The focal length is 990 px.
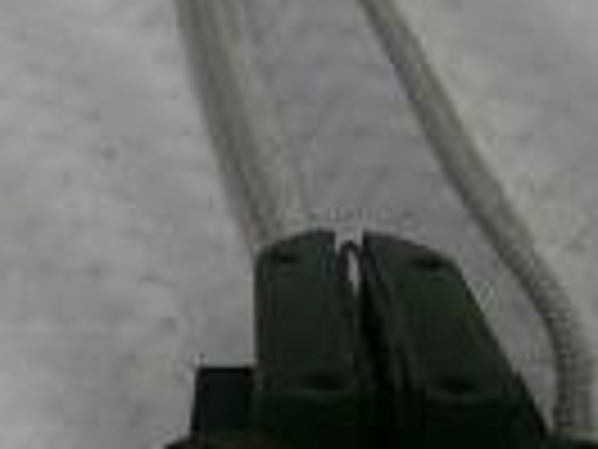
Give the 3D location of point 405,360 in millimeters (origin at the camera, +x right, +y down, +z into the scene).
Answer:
(8, 11, 79)

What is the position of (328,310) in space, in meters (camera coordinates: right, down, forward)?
(0.002, 0.008, 0.087)

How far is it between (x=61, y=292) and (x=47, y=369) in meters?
0.010

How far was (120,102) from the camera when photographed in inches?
4.93

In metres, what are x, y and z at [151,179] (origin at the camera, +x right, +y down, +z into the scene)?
(-0.017, -0.005, 0.116)

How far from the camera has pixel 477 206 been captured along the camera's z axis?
4.33 inches

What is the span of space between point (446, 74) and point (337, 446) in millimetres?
60

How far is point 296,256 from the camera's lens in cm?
9.7

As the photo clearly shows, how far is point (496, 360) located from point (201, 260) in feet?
0.133

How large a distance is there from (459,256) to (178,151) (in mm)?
36

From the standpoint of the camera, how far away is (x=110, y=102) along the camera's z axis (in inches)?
4.92

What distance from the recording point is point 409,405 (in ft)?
0.247

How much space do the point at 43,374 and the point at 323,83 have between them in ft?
0.161

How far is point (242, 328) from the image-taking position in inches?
4.06

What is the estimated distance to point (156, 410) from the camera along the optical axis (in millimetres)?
101

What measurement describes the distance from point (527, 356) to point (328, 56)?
0.048 metres

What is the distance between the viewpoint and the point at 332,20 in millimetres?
131

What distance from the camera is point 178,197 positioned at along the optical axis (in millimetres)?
115
